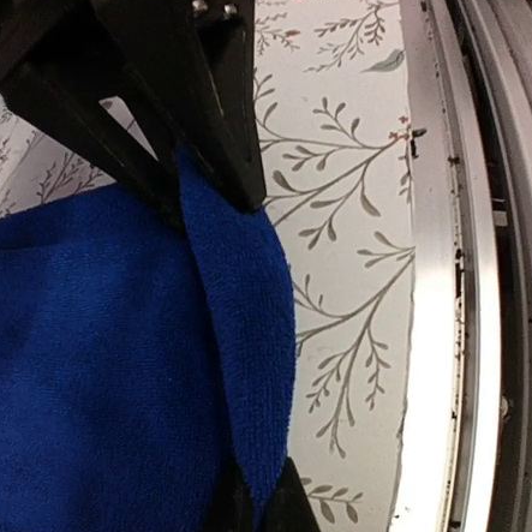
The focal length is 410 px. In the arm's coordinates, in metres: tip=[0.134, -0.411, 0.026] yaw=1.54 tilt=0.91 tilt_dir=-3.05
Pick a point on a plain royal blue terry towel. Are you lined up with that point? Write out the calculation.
Plain royal blue terry towel: pixel (82, 357)
Spot straight below the gripper: (259, 473)
Offset right in the picture ≈ -0.061 m
Offset up in the picture ≈ 0.033 m
Picture right, in the arm's axes = (cos(yaw), sin(yaw)) = (cos(1.54), sin(1.54)) = (0.031, 1.000)
Picture up, in the arm's axes = (-sin(yaw), cos(yaw)) = (-1.000, 0.031)
Move = offset right * picture right + offset up * picture up = -0.061 * (0.031, 1.000) + 0.033 * (-1.000, 0.031) = (-0.035, -0.060) m
Target = tip + move = (0.134, -0.411) + (-0.035, -0.060) = (0.099, -0.471) m
Distance to move = sqrt((-0.035)^2 + (-0.060)^2) = 0.069 m
Lined up (within 0.02 m)? 0.069 >= 0.02, so no
